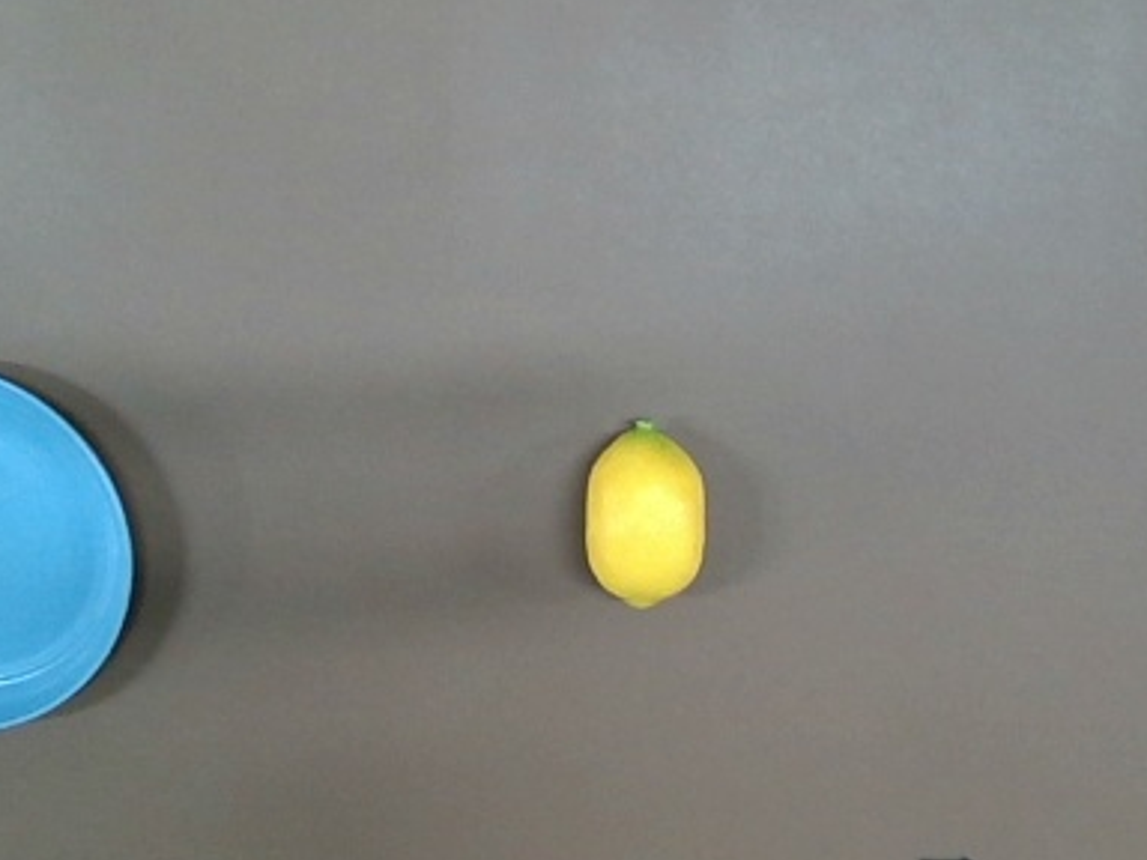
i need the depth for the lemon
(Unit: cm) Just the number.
55.8
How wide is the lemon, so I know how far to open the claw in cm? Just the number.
5.7
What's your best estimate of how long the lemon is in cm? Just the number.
9.2
